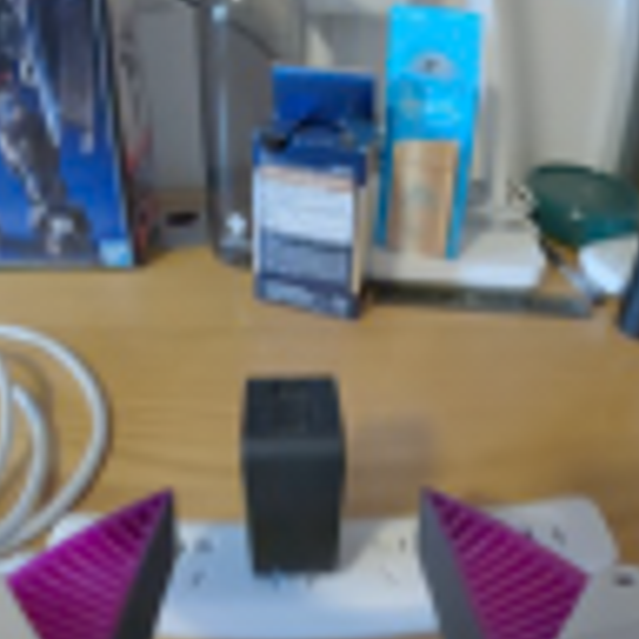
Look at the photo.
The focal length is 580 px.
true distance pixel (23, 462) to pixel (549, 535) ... 24.8 centimetres
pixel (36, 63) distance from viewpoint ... 30.2 centimetres
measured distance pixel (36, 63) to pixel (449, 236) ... 28.7 centimetres
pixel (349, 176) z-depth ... 31.0 centimetres
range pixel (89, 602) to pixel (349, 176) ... 25.7 centimetres
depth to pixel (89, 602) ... 9.9 centimetres
